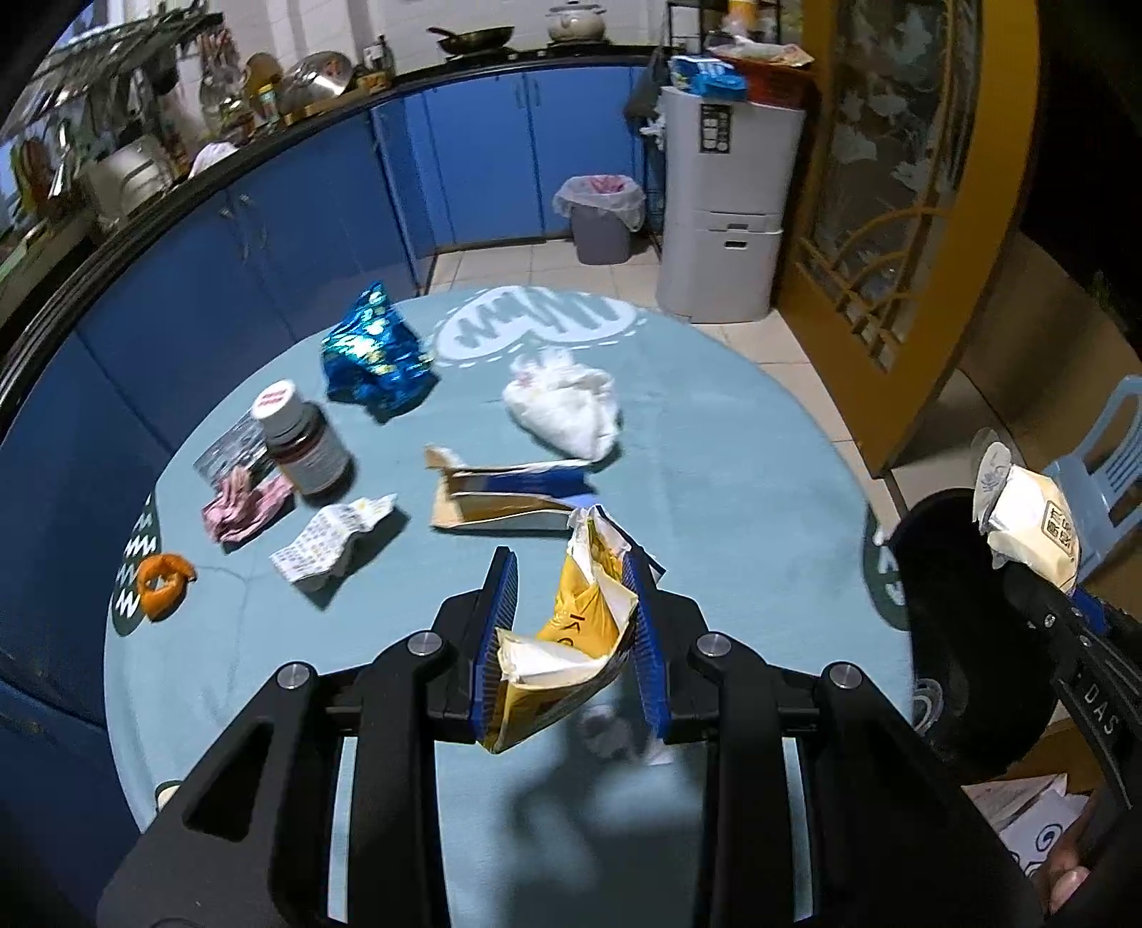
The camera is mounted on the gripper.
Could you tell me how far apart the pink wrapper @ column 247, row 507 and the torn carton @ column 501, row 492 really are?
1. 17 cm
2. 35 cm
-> 1
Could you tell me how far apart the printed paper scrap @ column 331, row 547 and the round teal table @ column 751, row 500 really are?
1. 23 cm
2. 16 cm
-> 1
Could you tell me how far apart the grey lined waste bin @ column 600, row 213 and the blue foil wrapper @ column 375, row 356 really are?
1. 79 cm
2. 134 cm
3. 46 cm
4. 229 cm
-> 2
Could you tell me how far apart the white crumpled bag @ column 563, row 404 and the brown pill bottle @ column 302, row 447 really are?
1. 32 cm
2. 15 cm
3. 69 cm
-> 2
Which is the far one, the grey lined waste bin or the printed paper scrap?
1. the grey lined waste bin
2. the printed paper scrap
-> 1
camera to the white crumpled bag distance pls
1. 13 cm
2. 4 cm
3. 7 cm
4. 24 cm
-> 4
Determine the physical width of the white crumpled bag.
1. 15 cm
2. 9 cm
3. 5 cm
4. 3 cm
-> 3
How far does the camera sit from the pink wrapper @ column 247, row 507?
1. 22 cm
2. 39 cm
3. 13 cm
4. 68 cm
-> 1
